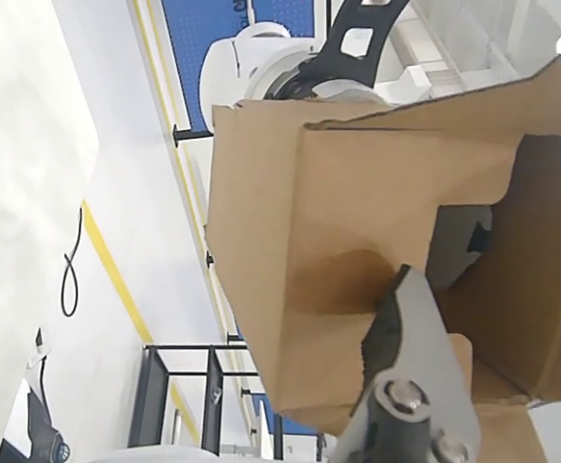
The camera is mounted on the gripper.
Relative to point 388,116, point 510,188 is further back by 4 cm.
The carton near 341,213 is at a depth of 12 cm.
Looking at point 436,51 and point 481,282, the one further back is point 436,51.
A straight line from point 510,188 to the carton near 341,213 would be 7 cm long.
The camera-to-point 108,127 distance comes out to 224 cm.
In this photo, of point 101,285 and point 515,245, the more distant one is point 101,285.
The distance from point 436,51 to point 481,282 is 616 cm.
